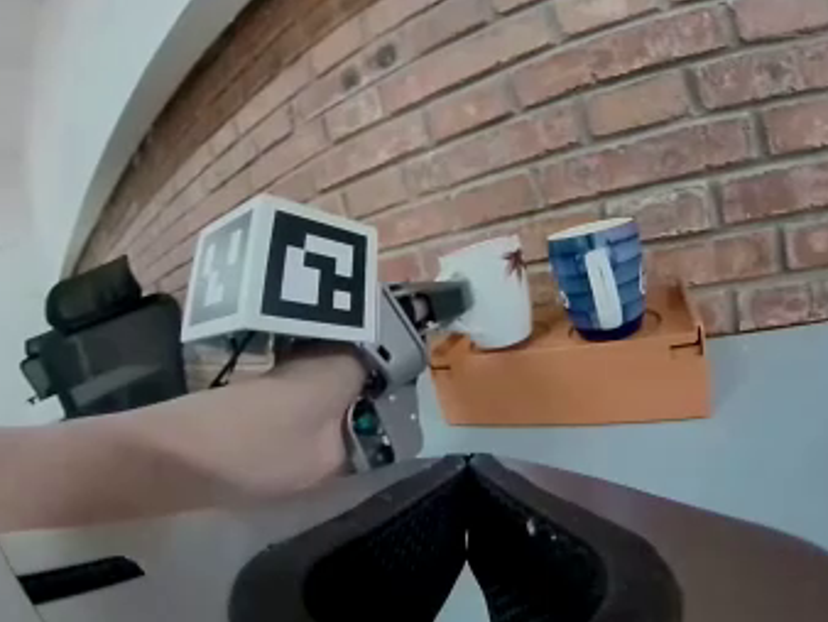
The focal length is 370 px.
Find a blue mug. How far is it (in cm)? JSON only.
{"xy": [594, 263], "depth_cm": 25.9}
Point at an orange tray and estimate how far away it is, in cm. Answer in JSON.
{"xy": [655, 375], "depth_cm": 25.7}
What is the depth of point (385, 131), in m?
0.48
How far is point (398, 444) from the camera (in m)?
0.19
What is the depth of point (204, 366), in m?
0.99
